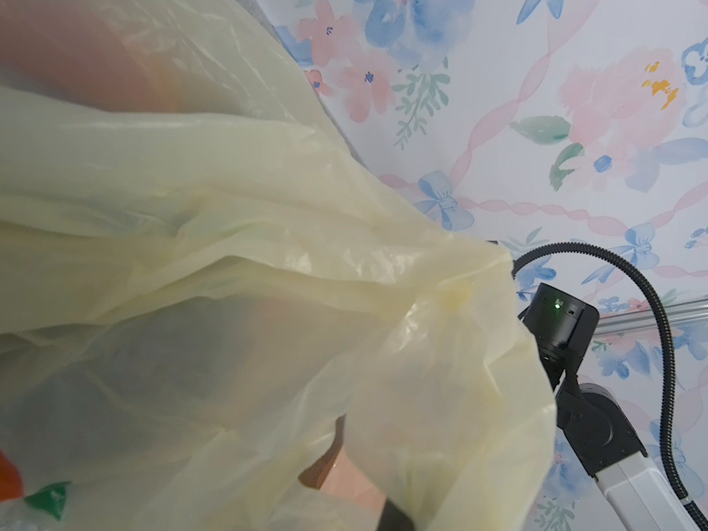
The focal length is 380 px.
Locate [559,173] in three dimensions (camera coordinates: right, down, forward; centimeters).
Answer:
(33.8, -14.1, 56.9)

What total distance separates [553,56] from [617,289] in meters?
0.569

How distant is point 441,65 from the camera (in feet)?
1.554

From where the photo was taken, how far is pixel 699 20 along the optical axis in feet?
1.248

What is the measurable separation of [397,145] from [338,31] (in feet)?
0.546

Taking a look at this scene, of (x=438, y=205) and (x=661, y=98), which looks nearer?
(x=661, y=98)

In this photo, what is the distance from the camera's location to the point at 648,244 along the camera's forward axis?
657 millimetres

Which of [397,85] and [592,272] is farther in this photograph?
[592,272]

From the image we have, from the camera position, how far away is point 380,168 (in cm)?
60.9

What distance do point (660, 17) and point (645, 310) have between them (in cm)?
66.2

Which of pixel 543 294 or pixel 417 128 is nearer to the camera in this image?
pixel 543 294

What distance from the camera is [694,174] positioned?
1.735 feet

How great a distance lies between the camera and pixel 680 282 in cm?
72.1

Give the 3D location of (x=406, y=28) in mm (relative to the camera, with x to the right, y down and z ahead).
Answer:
(65, -264, 447)

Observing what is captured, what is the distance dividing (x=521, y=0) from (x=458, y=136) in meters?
0.179

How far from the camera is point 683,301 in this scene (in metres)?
0.765

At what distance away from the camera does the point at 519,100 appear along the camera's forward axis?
0.492 m

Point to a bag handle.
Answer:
[442, 424]
